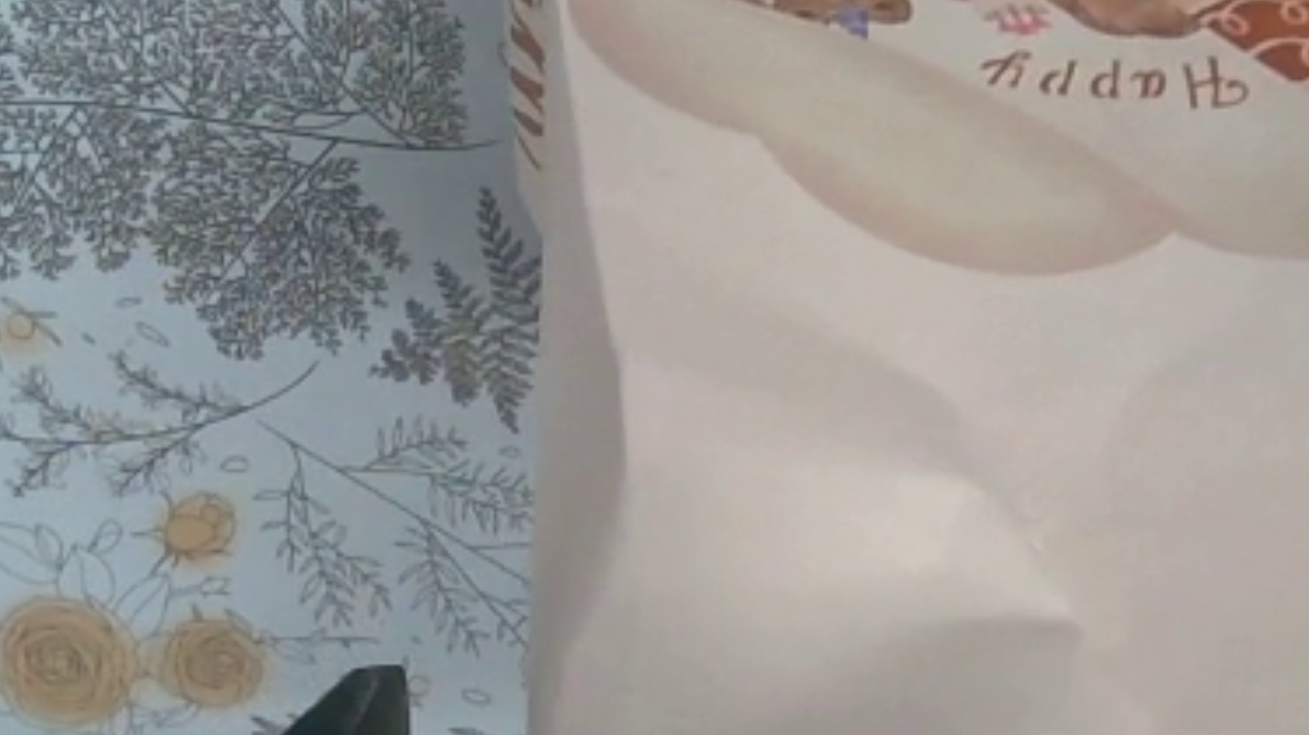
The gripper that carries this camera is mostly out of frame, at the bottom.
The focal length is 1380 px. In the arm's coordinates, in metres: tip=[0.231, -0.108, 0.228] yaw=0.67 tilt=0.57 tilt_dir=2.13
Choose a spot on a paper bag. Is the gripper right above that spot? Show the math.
Paper bag: pixel (1093, 124)
Going straight down, the gripper lands at: (472, 357)
Offset right in the picture ≈ 0.066 m
Offset up in the picture ≈ 0.061 m
Picture right, in the arm's axes = (cos(yaw), sin(yaw)) = (cos(0.67), sin(0.67)) = (0.784, 0.621)
Picture up, in the arm's axes = (-sin(yaw), cos(yaw)) = (-0.621, 0.784)
Move = offset right × picture right + offset up × picture up = 0.066 × (0.784, 0.621) + 0.061 × (-0.621, 0.784) = (0.014, 0.089) m
Target = tip + move = (0.231, -0.108) + (0.014, 0.089) = (0.245, -0.019) m
Length of the move = √(0.014² + 0.089²) = 0.090 m
Lined up (within 0.02 m)? 0.090 ≥ 0.02, so no
